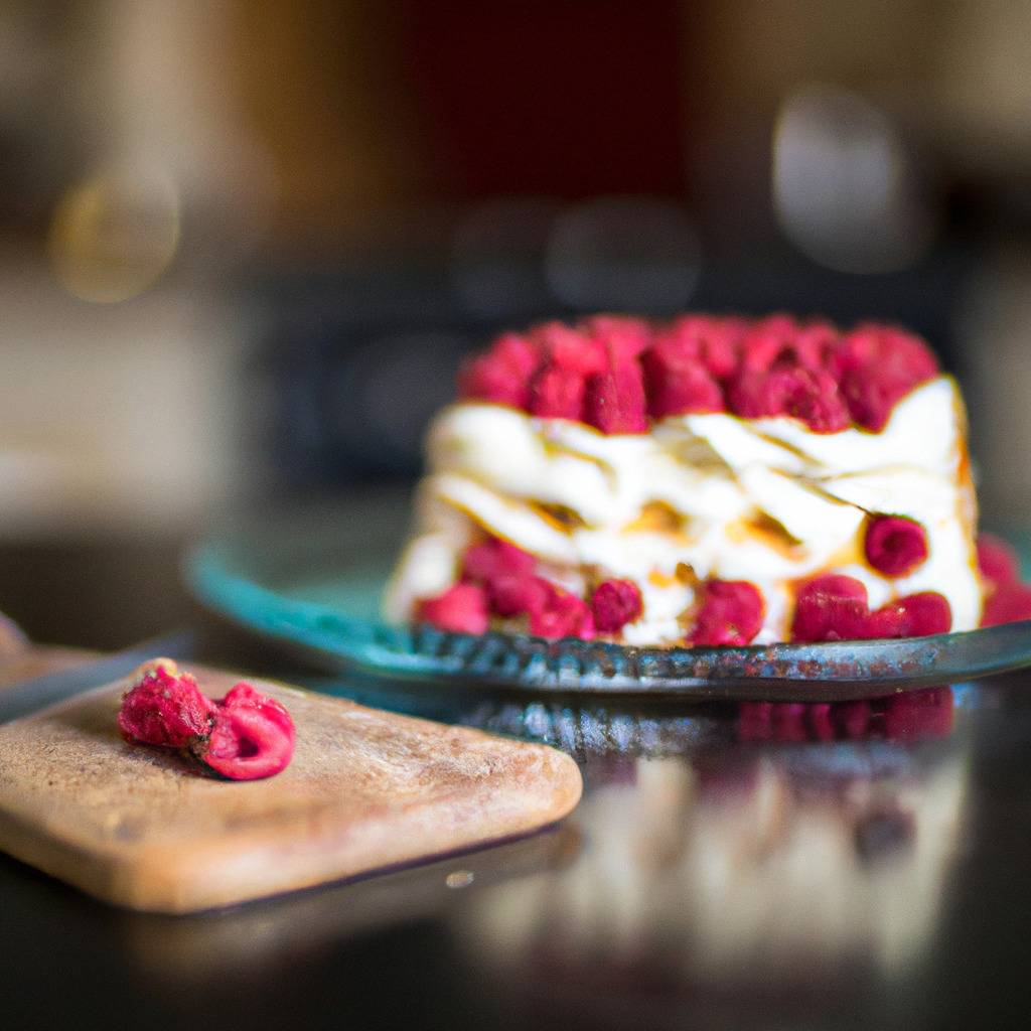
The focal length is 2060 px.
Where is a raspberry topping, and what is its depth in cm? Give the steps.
Position in the image: (703, 373)
Edges: (460, 377), (934, 373)
Apparent size = sqrt((934 - 460)**2 + (377 - 373)**2) = 474 px
Real size ~ 13.5 cm
Distance = focal length * real size / apparent size = 2060 * 13.5 / 474 = 58.7 cm
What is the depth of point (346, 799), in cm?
42.5
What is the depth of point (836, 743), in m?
0.490
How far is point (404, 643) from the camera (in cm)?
53.5
